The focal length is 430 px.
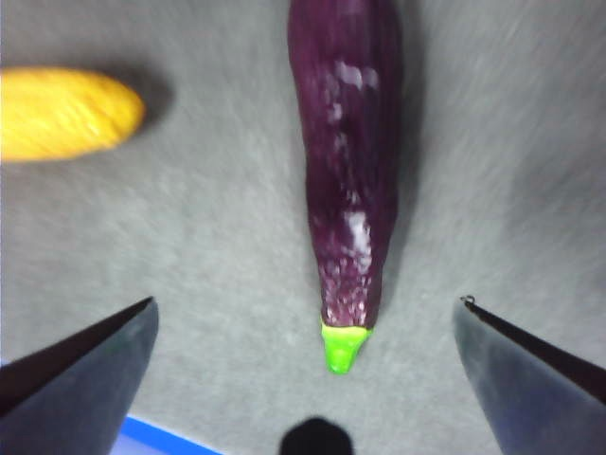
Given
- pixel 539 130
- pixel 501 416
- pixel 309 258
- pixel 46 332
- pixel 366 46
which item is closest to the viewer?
pixel 501 416

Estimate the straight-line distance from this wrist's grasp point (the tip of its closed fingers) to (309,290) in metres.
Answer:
0.069

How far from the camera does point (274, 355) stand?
210 millimetres

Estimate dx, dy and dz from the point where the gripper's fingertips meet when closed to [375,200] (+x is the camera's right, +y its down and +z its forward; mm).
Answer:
(25, -36, 27)

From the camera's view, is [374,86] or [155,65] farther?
[155,65]

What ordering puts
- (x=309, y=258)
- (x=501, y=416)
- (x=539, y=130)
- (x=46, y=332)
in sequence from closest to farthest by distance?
(x=501, y=416) < (x=539, y=130) < (x=309, y=258) < (x=46, y=332)

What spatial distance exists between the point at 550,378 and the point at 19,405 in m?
0.102

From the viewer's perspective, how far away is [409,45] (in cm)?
18.3

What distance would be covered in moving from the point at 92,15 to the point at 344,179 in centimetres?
16.2

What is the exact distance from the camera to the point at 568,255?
17.4 centimetres

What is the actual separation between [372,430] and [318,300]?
2.58 inches

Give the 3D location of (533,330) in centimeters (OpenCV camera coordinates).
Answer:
(9.3, 4.4, 18.0)

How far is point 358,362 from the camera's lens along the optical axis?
0.657 ft

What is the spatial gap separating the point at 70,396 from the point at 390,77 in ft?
0.456

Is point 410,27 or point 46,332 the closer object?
point 410,27

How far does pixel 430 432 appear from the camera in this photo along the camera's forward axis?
19.5 cm

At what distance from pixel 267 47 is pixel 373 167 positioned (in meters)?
0.083

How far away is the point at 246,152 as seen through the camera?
20.3cm

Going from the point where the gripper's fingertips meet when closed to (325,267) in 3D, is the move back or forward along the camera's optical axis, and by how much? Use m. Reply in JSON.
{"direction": "forward", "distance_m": 0.037}

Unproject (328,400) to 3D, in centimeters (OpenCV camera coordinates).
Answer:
(0.8, 8.4, 20.5)

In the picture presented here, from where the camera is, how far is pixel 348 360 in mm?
186

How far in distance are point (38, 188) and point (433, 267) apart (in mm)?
210

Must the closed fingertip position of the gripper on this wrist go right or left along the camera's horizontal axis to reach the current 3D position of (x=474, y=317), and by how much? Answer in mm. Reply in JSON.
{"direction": "right", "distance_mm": 46}

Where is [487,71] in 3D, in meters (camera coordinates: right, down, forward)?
(0.072, -0.063, 0.176)

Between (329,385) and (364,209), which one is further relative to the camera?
(329,385)

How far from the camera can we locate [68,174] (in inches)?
8.96

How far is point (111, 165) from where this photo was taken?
22.1 centimetres
